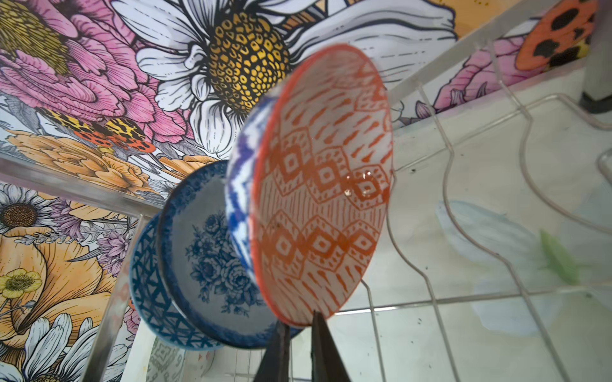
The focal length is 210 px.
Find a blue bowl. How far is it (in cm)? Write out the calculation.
Position in the image: (175, 330)
Edges: (137, 241), (190, 350)
Apparent span = √((190 - 137)² + (350 - 241)²) = 121 px
Real span ≈ 7.9 cm
Distance = focal length · real span / apparent span = 210 · 7.9 / 121 = 13.7 cm
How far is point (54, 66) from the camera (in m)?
0.232
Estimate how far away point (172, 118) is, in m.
0.281
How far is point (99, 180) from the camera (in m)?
0.555
